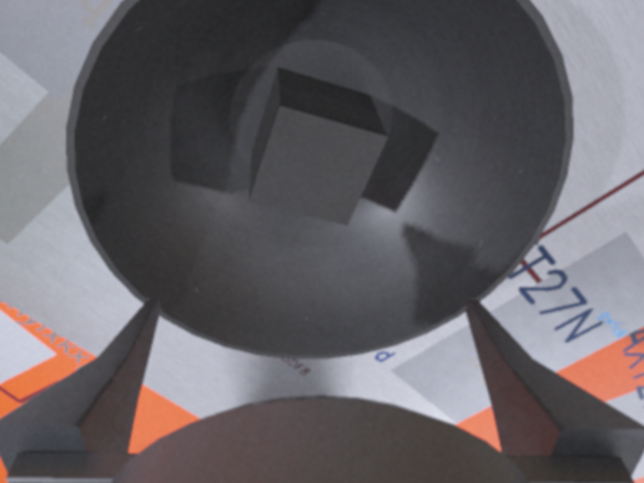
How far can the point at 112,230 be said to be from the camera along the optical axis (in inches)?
8.72

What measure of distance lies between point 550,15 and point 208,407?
1.052 feet

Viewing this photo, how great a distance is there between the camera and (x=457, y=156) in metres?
0.26

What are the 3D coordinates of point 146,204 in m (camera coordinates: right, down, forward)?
(-0.079, -0.017, 0.240)

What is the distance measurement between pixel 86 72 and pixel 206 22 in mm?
58

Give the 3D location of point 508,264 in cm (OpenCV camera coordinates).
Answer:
(8.1, 1.0, 24.0)

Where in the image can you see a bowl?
(348, 27)

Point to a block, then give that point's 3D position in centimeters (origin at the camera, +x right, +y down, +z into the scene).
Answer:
(315, 148), at (-0.3, -3.8, 21.7)

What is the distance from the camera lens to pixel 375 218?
283mm

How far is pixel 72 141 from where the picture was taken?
18.6cm

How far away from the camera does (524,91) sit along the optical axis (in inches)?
8.32

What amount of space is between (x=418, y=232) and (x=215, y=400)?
20.1 centimetres

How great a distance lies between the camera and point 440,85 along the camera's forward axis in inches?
9.53

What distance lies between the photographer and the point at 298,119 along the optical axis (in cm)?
20.9

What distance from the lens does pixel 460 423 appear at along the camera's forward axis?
1.385 ft
